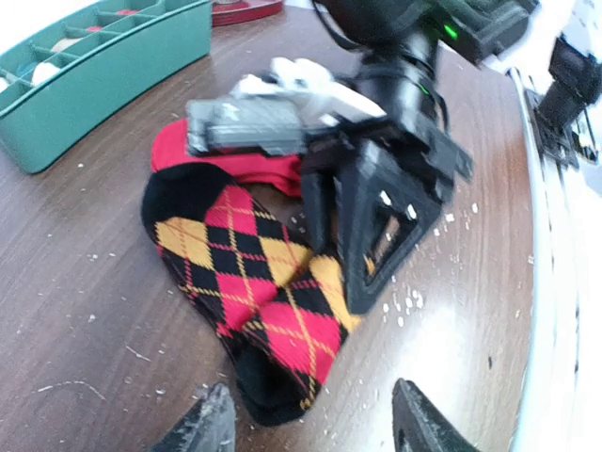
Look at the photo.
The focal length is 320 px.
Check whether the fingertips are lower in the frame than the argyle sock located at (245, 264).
Yes.
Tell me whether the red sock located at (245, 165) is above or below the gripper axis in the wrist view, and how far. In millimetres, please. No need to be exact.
37 millimetres up.
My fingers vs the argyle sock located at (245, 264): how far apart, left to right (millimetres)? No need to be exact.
42 millimetres left.
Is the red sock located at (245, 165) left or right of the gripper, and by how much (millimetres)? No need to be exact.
52 millimetres left.
